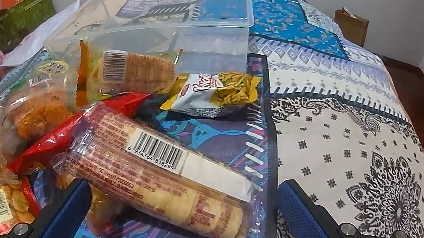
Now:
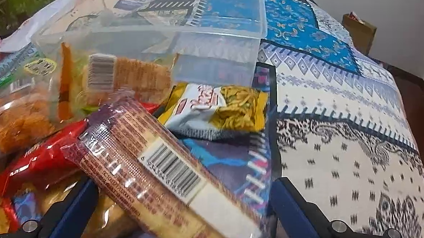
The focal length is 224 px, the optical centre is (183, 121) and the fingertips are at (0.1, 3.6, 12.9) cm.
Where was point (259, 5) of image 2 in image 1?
[247, 3]
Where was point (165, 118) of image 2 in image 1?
[171, 102]
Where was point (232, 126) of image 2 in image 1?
[230, 101]
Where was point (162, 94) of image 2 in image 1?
[166, 85]
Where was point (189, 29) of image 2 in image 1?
[187, 30]
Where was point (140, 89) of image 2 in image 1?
[147, 80]
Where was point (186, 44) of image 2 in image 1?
[185, 43]
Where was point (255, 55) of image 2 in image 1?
[247, 47]
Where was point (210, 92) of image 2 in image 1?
[209, 77]
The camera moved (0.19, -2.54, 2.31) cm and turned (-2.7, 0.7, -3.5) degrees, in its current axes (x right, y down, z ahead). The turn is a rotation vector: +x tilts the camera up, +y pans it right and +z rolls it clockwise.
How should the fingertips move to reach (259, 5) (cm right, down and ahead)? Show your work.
In image 1: (247, 3)
Lens distortion: too large to triangulate
Depth by eye ≈ 18.2 cm
Right of the camera ≈ 7.2 cm
Down from the camera ≈ -11.0 cm
From the fingertips = (right, down, depth) - fingertips = (7.2, -11.0, 18.2) - (0.1, 3.6, 12.9) = (7.1, -14.6, 5.3) cm
Would closing now pinch that exact spot? no
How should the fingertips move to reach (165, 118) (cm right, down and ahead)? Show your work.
In image 1: (171, 102)
Lens distortion: small
With the camera's turn undone = (171, 102) rotated by (2.7, -0.7, 3.5) degrees = (170, 91)
Shift in y = 91 - 118 = -27 px
Pixels from centre = 91 - 121 = -30 px
Depth = (focal length * move down - pixels from centre * move ahead) / shift = (224 * (-2.54) - (-30) * 2.31) / (-27) = (-568.96 - (-69.3)) / (-27) = -499.66 / (-27) = 18.5 cm
Right of the camera = (x - centre x) * depth / focal length = (165 - 183) * 18.5 / 224 = -1.5 cm
Down from the camera = (y - centre y) * depth / focal length = (118 - 121) * 18.5 / 224 = -0.2 cm
From the fingertips = (right, down, depth) - fingertips = (-1.5, -0.2, 18.5) - (0.1, 3.6, 12.9) = (-1.6, -3.8, 5.6) cm
Would closing now pinch that exact spot? no
